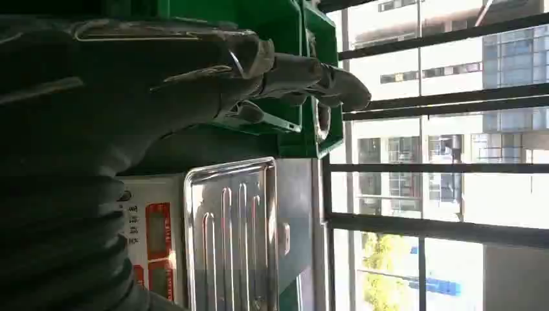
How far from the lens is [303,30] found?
630 millimetres

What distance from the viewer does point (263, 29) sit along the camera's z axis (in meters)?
0.65

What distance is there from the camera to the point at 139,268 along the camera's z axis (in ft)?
1.05

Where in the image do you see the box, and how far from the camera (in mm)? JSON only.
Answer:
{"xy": [278, 32], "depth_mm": 637}
